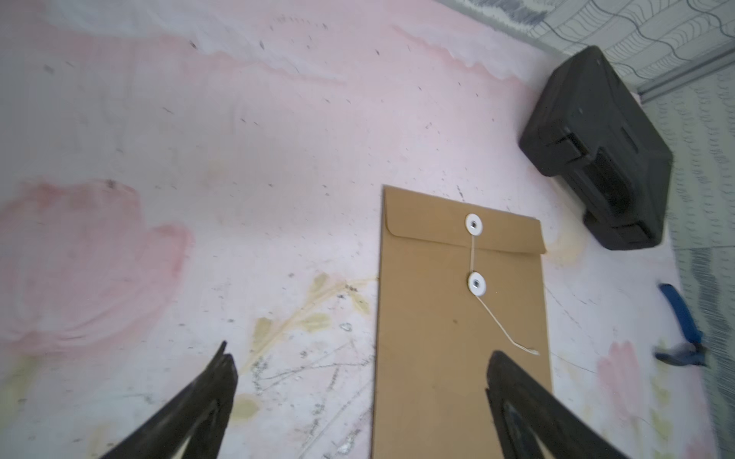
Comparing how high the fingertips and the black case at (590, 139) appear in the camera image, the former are lower.
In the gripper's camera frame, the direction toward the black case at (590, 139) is up.
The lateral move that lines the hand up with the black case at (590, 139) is 28.8 cm to the right.
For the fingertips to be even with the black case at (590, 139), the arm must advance 27.1 cm.
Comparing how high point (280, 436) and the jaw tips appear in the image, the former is lower.
